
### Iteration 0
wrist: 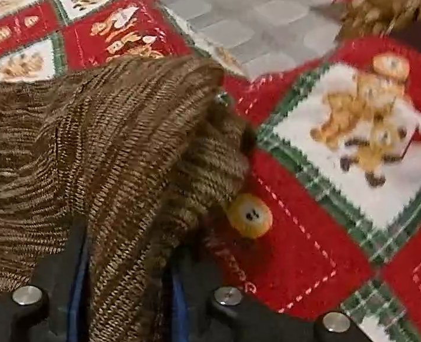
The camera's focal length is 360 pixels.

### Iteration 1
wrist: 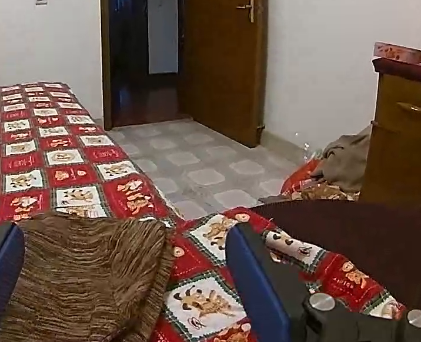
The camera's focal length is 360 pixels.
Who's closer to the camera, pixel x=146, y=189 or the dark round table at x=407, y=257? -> Looks like the dark round table at x=407, y=257.
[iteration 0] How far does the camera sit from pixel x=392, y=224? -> Around 5.4 in.
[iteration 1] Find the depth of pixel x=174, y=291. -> The camera is 15.4 in from pixel x=174, y=291.
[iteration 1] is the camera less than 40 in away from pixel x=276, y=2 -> No
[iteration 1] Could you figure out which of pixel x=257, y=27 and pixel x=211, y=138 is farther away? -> I'd go with pixel x=211, y=138.
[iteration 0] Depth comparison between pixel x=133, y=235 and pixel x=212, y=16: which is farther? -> Pixel x=212, y=16, I'd say.
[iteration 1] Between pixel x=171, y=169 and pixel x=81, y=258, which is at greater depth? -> My answer is pixel x=171, y=169.
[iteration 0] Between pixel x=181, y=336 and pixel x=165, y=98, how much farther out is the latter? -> It's 1.7 in farther away.
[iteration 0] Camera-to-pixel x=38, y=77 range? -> It's roughly 10.1 in from the lens.
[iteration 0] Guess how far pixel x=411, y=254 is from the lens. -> About 5.0 in.
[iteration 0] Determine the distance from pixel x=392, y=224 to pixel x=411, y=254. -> Approximately 0.6 in.
